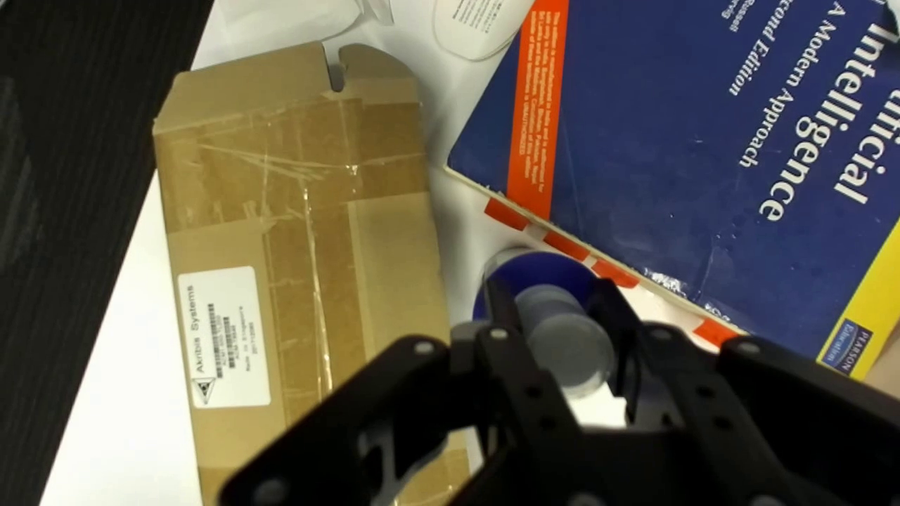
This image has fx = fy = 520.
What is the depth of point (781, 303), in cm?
26.6
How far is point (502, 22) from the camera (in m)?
0.315
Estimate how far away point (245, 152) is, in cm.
27.6
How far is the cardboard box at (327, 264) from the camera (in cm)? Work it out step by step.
Actual span ~ 15.0 cm
Endpoints: (174, 285), (437, 250)
Span in the image = sqrt((437 - 174)**2 + (285 - 250)**2) = 265 px
Depth = focal length * actual span / span in the image = 520 * 15.0 / 265 = 29.4 cm
